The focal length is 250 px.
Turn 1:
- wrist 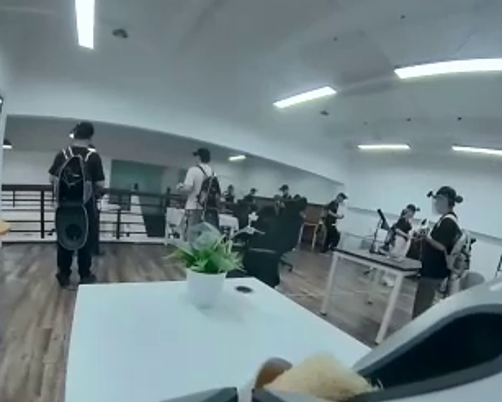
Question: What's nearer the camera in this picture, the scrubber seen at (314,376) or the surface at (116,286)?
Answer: scrubber seen at (314,376)

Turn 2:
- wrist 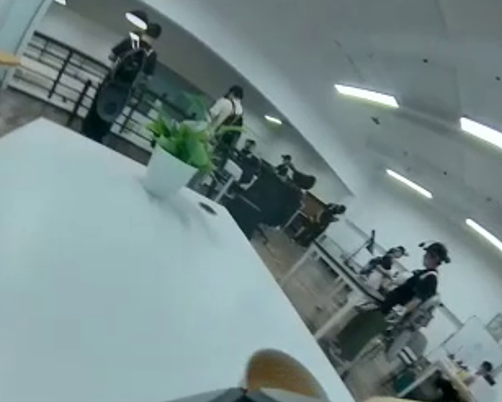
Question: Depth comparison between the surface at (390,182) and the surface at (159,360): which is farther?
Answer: surface at (390,182)

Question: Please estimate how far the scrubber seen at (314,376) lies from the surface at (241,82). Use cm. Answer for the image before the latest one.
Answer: 470.3

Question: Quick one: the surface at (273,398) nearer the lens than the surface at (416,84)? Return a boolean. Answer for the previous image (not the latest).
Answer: True

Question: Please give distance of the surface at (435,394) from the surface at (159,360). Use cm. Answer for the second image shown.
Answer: 416.7

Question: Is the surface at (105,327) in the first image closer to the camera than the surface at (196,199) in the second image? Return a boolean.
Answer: True

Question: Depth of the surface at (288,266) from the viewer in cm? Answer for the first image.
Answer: 406.3

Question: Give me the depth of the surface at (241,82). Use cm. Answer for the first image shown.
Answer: 427.6

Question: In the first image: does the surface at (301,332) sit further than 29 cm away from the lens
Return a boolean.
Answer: True

